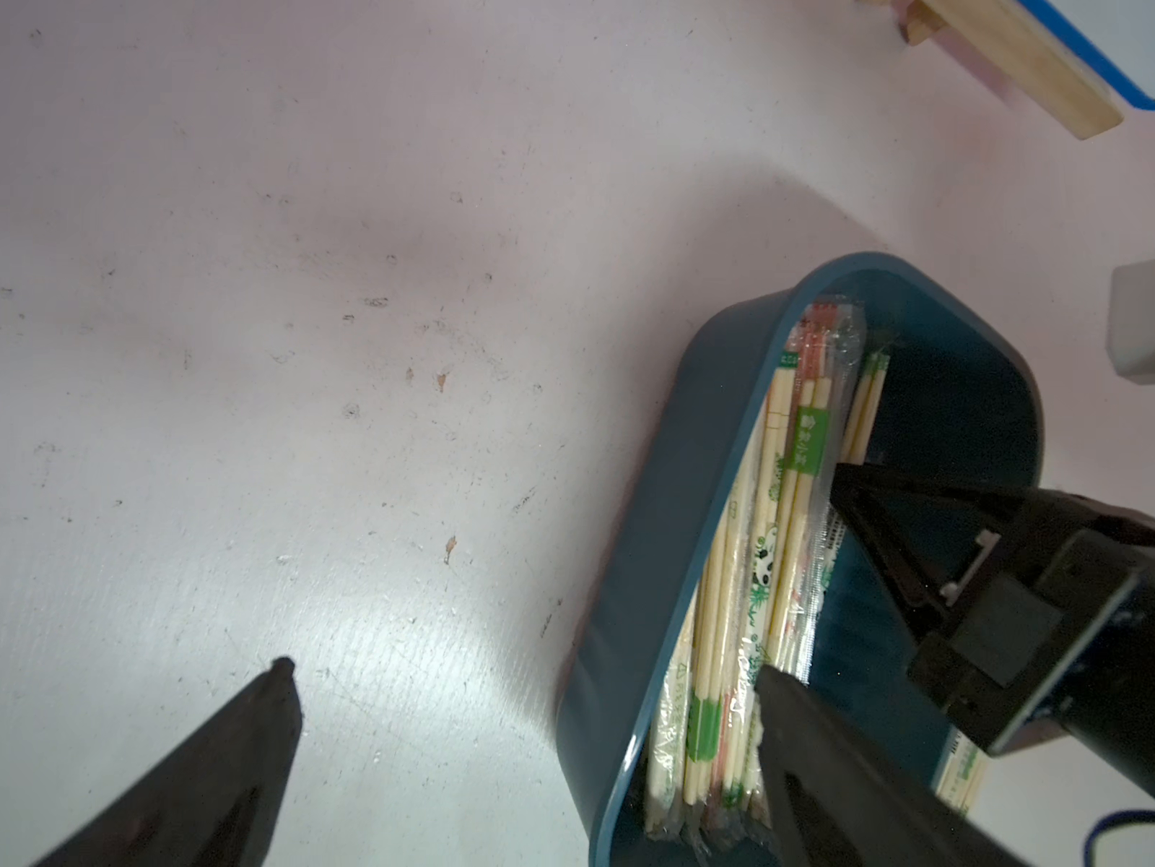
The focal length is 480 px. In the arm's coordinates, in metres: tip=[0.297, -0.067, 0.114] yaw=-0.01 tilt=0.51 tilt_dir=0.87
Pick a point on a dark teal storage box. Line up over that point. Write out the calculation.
Dark teal storage box: at (959, 425)
Going straight down, the gripper lands at: (432, 544)
Error right in the picture ~ 0.246 m
Error up in the picture ~ 0.038 m
Picture right, in the arm's axes = (cos(yaw), sin(yaw)) = (cos(-0.01), sin(-0.01)) = (1.000, -0.010)
Picture up, in the arm's axes = (-sin(yaw), cos(yaw)) = (0.010, 1.000)
Move = error right * picture right + error up * picture up = 0.246 * (1.000, -0.010) + 0.038 * (0.010, 1.000) = (0.246, 0.036) m
Target = tip + move = (0.297, -0.067) + (0.246, 0.036) = (0.543, -0.031) m
Length of the move = sqrt(0.246**2 + 0.036**2) = 0.249 m
Lined up already (within 0.02 m)? 0.249 >= 0.02, so no
